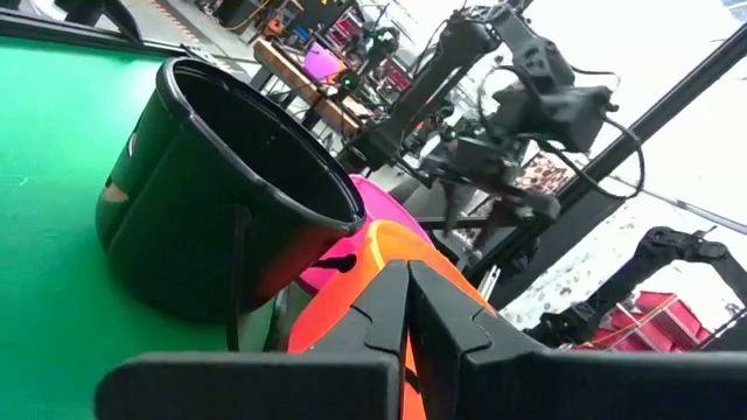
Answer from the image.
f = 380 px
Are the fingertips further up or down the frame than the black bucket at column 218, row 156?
Down.
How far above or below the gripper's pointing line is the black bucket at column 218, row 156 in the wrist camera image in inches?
0.6 inches up.
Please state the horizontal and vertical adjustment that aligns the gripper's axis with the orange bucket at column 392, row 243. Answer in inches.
0.2 inches right / 3.4 inches down.
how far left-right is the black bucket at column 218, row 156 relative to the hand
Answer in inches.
3.8 inches left.
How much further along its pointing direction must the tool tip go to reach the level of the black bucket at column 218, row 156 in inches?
4.2 inches.
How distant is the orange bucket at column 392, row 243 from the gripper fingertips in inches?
9.1 inches.
